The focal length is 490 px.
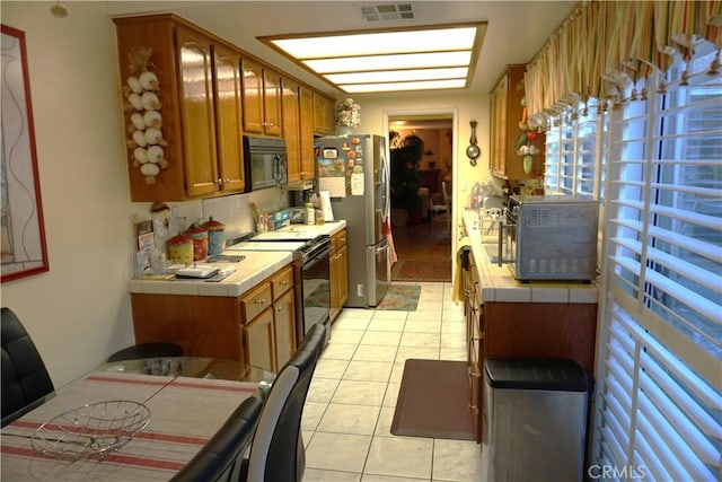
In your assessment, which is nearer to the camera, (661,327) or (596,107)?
(661,327)

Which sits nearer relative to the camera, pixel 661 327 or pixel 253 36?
pixel 661 327

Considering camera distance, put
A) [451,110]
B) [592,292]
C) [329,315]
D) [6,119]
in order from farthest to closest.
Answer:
[451,110] → [329,315] → [592,292] → [6,119]

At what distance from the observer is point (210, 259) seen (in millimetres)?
3207

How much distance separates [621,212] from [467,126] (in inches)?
150

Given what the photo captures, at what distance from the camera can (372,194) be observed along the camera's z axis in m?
4.93

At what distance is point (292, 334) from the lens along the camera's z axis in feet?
11.4

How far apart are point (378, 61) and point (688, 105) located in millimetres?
2416

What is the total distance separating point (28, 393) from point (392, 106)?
4716mm

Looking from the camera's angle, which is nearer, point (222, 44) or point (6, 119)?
point (6, 119)

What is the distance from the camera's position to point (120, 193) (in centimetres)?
260

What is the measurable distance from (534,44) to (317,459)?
9.29 ft

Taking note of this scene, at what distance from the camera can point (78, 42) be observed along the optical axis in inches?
91.2

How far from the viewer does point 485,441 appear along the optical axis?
2.29 metres

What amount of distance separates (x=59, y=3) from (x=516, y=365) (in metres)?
2.55

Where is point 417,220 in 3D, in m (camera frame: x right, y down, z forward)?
(1.26, -0.45, 10.94)

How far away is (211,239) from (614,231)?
2.40m

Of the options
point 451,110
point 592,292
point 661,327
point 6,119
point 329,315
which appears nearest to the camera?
point 661,327

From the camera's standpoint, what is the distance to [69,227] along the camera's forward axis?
7.39ft

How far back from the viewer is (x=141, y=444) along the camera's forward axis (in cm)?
137

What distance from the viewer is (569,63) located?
2.39 meters

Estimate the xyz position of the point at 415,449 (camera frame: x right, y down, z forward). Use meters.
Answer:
(0.29, 1.11, 2.61)

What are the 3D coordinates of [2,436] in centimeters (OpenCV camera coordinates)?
(-104, 57, 143)
